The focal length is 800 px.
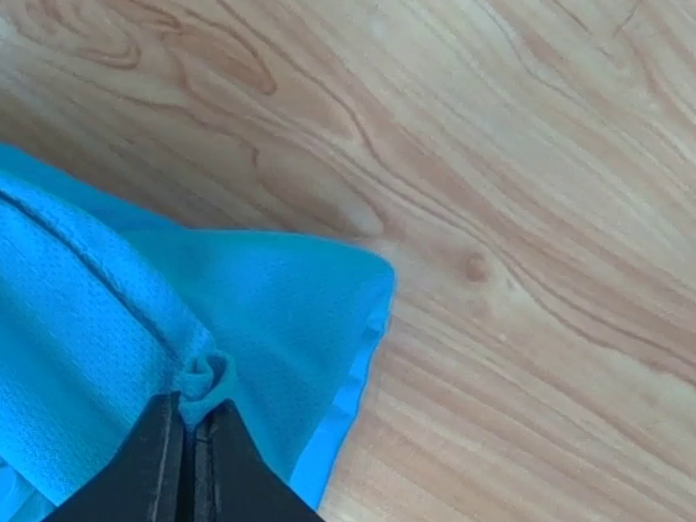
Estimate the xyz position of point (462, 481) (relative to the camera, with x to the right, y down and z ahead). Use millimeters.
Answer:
(37, 73, 271)

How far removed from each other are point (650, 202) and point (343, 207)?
0.303 ft

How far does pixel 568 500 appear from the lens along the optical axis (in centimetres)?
28.3

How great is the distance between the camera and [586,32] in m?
0.241

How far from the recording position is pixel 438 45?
23.1 cm

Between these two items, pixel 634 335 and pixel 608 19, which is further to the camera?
pixel 634 335

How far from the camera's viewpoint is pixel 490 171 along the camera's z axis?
0.802ft

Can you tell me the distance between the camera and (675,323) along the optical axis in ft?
0.895

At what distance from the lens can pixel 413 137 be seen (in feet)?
0.776

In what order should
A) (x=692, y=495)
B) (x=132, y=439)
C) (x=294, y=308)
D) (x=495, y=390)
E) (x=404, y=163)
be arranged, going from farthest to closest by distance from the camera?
(x=692, y=495), (x=495, y=390), (x=404, y=163), (x=294, y=308), (x=132, y=439)

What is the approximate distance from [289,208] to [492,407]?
94 mm

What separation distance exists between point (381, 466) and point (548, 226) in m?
0.090

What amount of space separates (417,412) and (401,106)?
0.313 feet

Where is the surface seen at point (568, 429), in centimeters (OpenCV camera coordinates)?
(7.0, 5.6, 27.5)

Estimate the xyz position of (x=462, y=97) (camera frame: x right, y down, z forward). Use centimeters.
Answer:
(3.0, -4.5, 23.7)

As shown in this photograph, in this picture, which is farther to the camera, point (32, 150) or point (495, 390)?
point (495, 390)

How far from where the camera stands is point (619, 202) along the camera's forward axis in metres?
0.257

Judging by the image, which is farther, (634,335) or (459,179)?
(634,335)

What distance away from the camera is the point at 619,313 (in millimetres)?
268

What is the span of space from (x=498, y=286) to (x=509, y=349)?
2.2cm

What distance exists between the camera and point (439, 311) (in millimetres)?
253

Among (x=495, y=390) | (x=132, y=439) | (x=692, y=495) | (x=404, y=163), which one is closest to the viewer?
(x=132, y=439)

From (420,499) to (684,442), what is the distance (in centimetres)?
8.9
